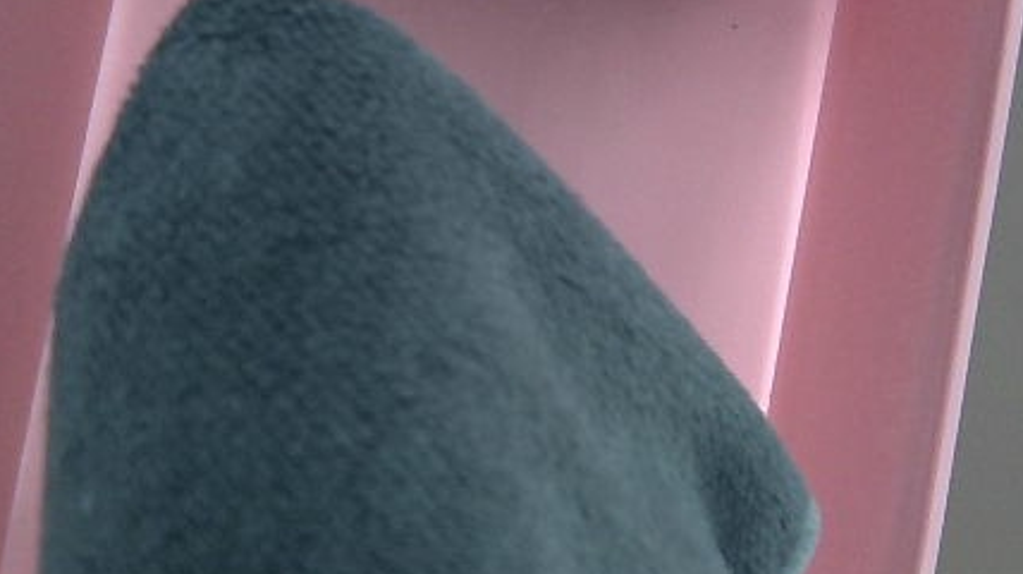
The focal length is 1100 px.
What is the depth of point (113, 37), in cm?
33.3
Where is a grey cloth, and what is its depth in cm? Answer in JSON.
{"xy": [417, 515], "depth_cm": 11.4}
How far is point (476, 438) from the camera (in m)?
0.124
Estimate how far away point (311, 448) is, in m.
0.116
